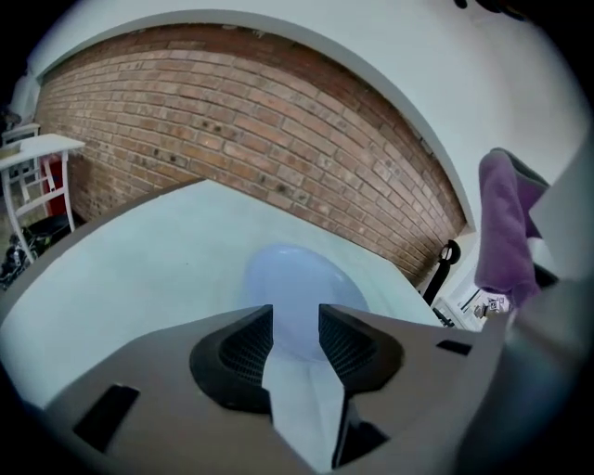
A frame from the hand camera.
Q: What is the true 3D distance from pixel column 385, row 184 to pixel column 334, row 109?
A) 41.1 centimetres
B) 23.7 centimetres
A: A)
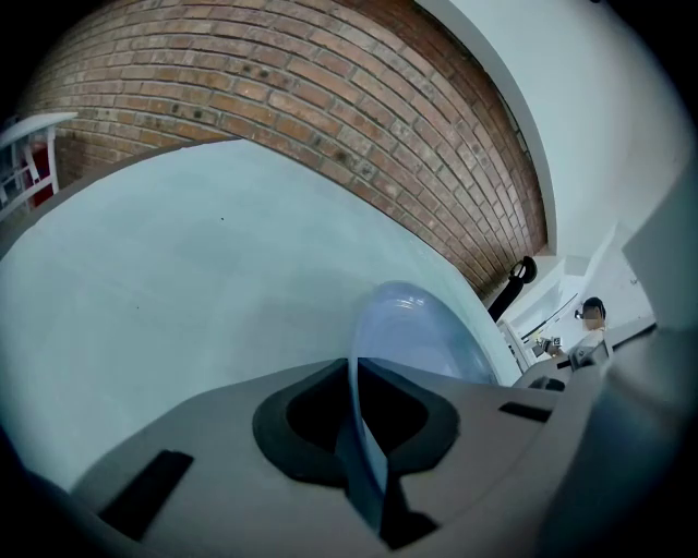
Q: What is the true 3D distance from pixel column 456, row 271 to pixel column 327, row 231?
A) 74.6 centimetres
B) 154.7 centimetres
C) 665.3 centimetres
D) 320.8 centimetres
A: A)
